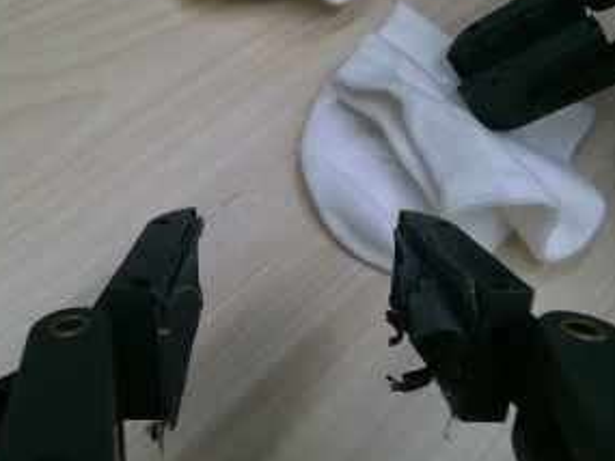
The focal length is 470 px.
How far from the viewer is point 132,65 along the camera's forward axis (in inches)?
6.26

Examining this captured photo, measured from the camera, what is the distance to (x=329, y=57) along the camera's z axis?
179 millimetres

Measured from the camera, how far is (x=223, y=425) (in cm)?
11.3

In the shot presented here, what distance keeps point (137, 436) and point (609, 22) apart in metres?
0.251

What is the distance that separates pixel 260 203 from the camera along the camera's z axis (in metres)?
0.144

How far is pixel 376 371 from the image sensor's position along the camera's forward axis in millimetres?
128

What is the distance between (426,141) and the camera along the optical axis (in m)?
0.139

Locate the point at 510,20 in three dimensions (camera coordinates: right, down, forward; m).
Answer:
(0.067, -0.070, 0.161)

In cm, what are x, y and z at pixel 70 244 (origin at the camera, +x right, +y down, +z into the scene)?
(-6.7, 0.4, 12.5)

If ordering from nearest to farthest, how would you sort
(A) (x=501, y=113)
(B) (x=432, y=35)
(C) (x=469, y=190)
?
(C) (x=469, y=190)
(A) (x=501, y=113)
(B) (x=432, y=35)

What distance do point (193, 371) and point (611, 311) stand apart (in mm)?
126

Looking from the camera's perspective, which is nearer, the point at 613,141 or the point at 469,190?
the point at 469,190

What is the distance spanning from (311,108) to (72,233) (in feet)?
0.294

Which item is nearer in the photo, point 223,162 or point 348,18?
point 223,162

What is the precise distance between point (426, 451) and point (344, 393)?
2.4cm

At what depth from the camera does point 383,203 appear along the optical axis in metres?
0.142

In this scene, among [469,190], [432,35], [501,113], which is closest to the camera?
[469,190]

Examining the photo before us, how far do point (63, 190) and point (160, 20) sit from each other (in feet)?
0.263

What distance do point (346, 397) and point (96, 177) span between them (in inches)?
3.77

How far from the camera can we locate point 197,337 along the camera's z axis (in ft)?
0.399

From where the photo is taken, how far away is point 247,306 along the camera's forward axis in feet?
0.420

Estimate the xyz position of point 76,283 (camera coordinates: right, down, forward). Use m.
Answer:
(-0.062, 0.014, 0.121)

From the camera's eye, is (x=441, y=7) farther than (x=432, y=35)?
Yes
